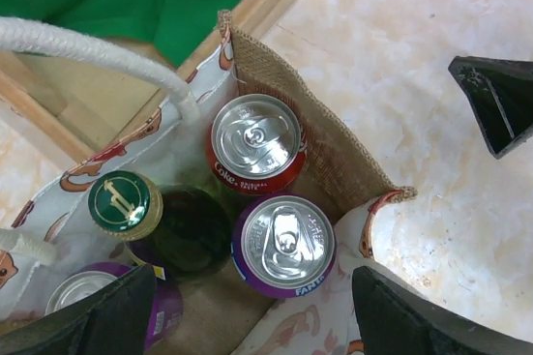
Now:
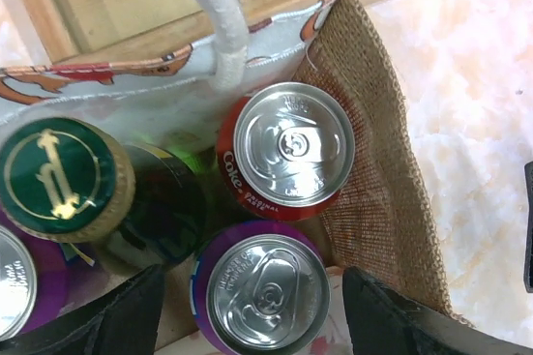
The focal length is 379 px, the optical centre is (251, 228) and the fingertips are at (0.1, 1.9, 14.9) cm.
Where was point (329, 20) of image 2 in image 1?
[235, 50]
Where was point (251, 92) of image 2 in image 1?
[213, 118]
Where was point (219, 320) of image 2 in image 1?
[261, 272]
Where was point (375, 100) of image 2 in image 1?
[287, 81]
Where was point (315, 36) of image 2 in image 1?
[233, 63]
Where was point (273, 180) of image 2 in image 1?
[253, 165]
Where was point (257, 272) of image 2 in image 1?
[271, 229]
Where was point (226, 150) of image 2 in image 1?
[214, 162]
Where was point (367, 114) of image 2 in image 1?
[289, 92]
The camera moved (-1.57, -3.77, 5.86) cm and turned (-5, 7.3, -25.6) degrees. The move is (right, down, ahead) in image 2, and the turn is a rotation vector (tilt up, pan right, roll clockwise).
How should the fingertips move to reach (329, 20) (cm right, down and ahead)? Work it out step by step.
Match in image 1: (235, 50)
Lens distortion: small
With the camera's turn undone = (235, 50) rotated by (5, -7.3, 25.6) degrees = (276, 9)
Parallax in x = 276 - 329 = -53 px
Pixels from centre = 276 - 251 = 25 px
Depth = (focal length × move right - pixels from centre × move ahead) / parallax = (379 × (-1.57) - 25 × 5.86) / (-53) = (-595.03 - 146.5) / (-53) = -741.53 / (-53) = 14.0 cm
Right of the camera = (x - centre x) × depth / focal length = (329 - 251) × 14.0 / 379 = 2.9 cm
Down from the camera = (y - centre y) × depth / focal length = (20 - 228) × 14.0 / 379 = -7.7 cm
Offset = (right, down, depth) - fingertips = (2.9, -7.7, 14.0) - (0.1, 1.9, 14.9) = (2.8, -9.6, -0.9) cm
Would the fingertips close on that exact spot? no
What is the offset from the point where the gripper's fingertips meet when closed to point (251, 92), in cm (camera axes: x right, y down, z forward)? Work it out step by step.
Match in image 1: (213, 118)
Lens distortion: small
With the camera's turn undone = (213, 118) rotated by (5, -7.3, 25.6) degrees = (225, 64)
Parallax in y = 64 - 92 = -28 px
Pixels from centre = 64 - 228 = -164 px
Depth = (focal length × move down - pixels from centre × move ahead) / parallax = (379 × (-3.77) - (-164) × 5.86) / (-28) = (-1428.83 - (-961.04)) / (-28) = -467.79 / (-28) = 16.7 cm
Right of the camera = (x - centre x) × depth / focal length = (251 - 251) × 16.7 / 379 = 0.0 cm
Down from the camera = (y - centre y) × depth / focal length = (92 - 228) × 16.7 / 379 = -6.0 cm
Offset = (right, down, depth) - fingertips = (0.0, -6.0, 16.7) - (0.1, 1.9, 14.9) = (-0.1, -7.9, 1.8) cm
Would the fingertips close on that exact spot? no
